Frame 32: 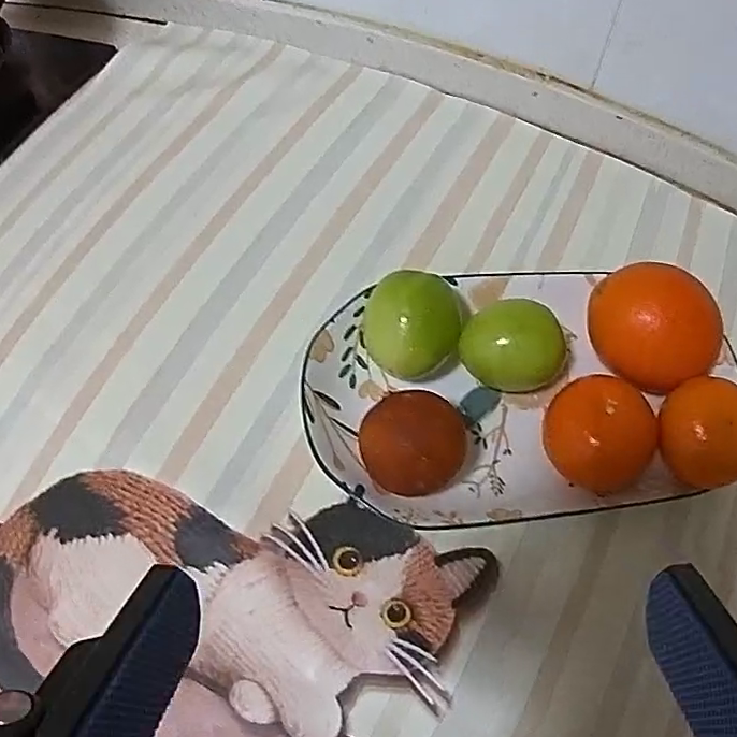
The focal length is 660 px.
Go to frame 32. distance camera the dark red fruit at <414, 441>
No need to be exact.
Estimated at 328mm.
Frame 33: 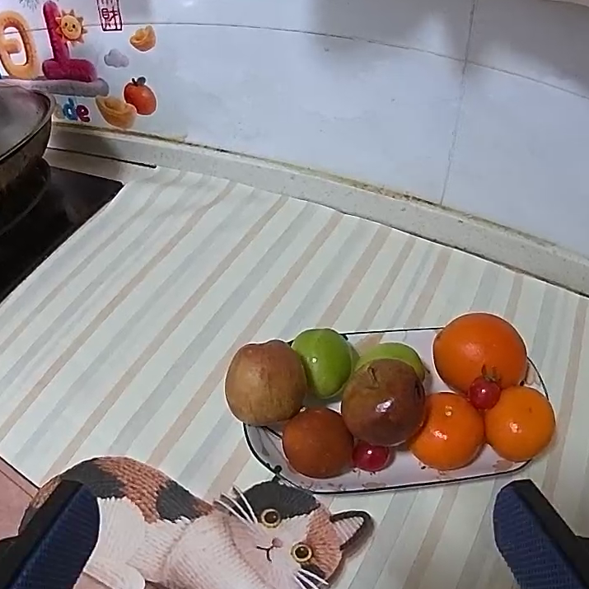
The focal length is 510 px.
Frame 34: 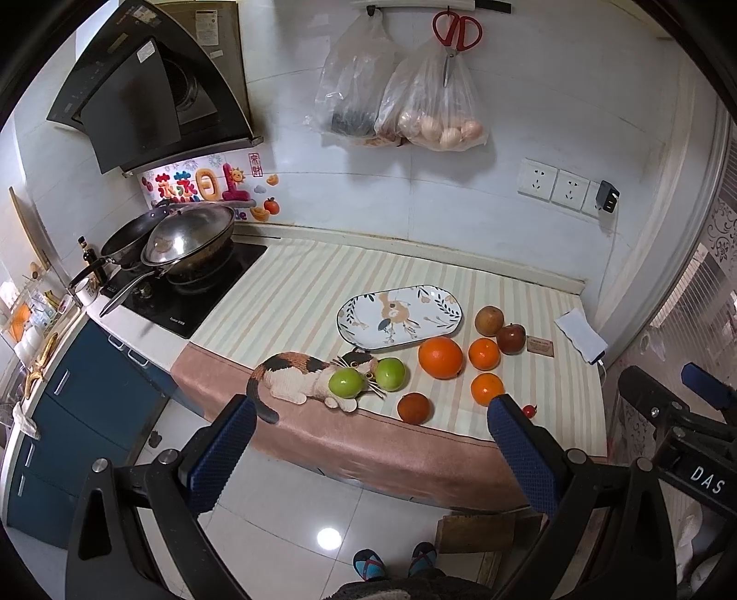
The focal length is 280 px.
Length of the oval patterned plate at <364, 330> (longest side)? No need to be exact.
I'd say 283mm.
